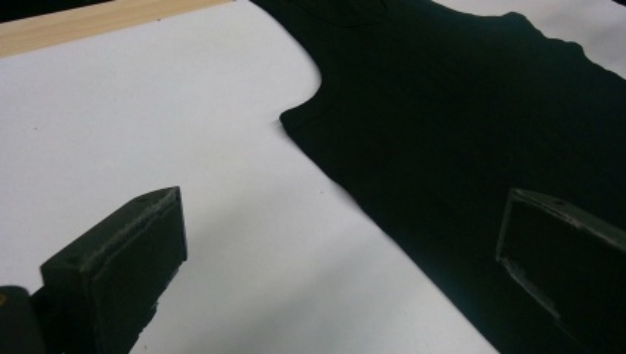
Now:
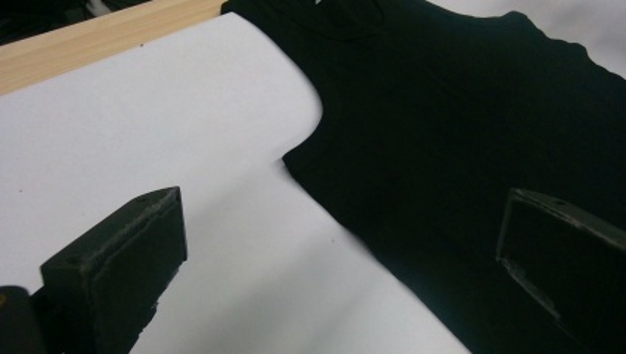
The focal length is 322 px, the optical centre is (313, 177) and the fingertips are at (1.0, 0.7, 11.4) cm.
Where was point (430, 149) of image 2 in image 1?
[422, 120]
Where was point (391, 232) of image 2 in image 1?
[379, 188]
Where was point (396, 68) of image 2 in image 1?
[394, 52]
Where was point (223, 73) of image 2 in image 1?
[231, 46]
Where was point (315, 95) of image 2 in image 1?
[315, 68]
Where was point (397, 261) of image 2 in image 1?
[384, 214]
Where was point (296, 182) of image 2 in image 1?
[291, 139]
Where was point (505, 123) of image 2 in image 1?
[498, 104]
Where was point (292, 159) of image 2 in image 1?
[289, 118]
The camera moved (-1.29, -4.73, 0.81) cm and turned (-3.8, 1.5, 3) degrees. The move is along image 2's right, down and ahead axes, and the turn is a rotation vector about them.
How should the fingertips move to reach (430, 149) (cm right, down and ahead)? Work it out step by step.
Match in image 1: (422, 120)
Lens distortion: small
Corrected for the turn = (422, 120) rotated by (3.8, -1.5, -3) degrees = (411, 93)
Shift in y = 93 - 149 = -56 px
Pixels from centre = 93 - 177 = -84 px
Depth = (focal length * move down - pixels from centre * move ahead) / shift = (322 * (-4.73) - (-84) * 0.81) / (-56) = (-1523.06 - (-68.04)) / (-56) = -1455.02 / (-56) = 26.0 cm
Right of the camera = (x - centre x) * depth / focal length = (430 - 313) * 26.0 / 322 = 9.4 cm
Down from the camera = (y - centre y) * depth / focal length = (149 - 177) * 26.0 / 322 = -2.3 cm
Offset = (right, down, depth) - fingertips = (9.4, -2.3, 26.0) - (1.0, 0.7, 11.4) = (8.4, -3.0, 14.6) cm
Would the fingertips close on that exact spot? no
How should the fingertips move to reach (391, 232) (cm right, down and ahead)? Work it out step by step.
Match in image 1: (379, 188)
Lens distortion: small
Corrected for the turn = (379, 188) rotated by (3.8, -1.5, -3) degrees = (370, 163)
Shift in y = 163 - 232 = -69 px
Pixels from centre = 163 - 177 = -14 px
Depth = (focal length * move down - pixels from centre * move ahead) / shift = (322 * (-4.73) - (-14) * 0.81) / (-69) = (-1523.06 - (-11.34)) / (-69) = -1511.72 / (-69) = 21.9 cm
Right of the camera = (x - centre x) * depth / focal length = (391 - 313) * 21.9 / 322 = 5.3 cm
Down from the camera = (y - centre y) * depth / focal length = (232 - 177) * 21.9 / 322 = 3.7 cm
Offset = (right, down, depth) - fingertips = (5.3, 3.7, 21.9) - (1.0, 0.7, 11.4) = (4.3, 3.0, 10.5) cm
Would the fingertips close on that exact spot? no
